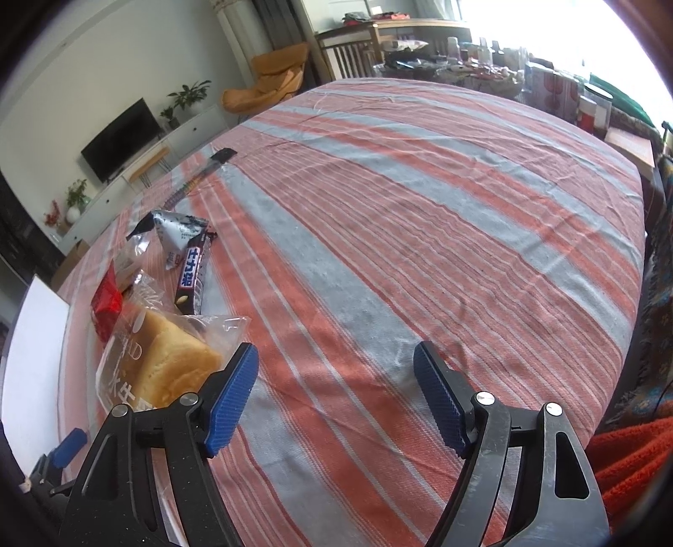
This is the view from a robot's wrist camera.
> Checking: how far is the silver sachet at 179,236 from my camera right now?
21.4 centimetres
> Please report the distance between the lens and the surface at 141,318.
11.1 centimetres
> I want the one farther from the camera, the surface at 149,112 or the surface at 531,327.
the surface at 149,112
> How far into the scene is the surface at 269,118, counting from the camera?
44.5 centimetres
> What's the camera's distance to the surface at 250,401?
12.6 centimetres
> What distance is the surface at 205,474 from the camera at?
4.4 centimetres
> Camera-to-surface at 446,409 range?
7.4 centimetres
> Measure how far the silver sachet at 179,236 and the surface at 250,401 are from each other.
17.2 centimetres
